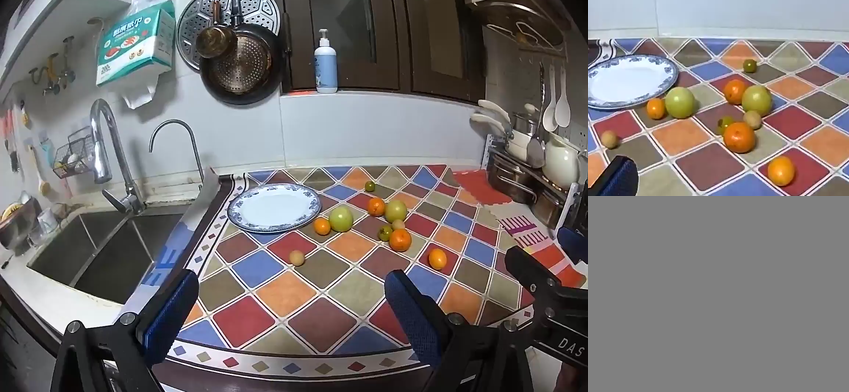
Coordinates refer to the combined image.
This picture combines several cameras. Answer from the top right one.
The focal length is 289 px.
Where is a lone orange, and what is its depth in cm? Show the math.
Pixel: (782, 170)
Endpoints: (769, 180), (793, 163)
Size in pixels = sqrt((793 - 769)**2 + (180 - 163)**2) = 29 px
Actual size ~ 3.4 cm
Distance from the camera = focal length * actual size / size in pixels = 289 * 3.4 / 29 = 33.9 cm
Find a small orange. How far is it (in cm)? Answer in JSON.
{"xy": [655, 108], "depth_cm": 42.8}
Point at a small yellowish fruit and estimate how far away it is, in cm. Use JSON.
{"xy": [608, 139], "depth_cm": 36.1}
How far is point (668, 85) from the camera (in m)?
0.51
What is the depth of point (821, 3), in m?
0.62
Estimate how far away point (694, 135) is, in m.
0.41
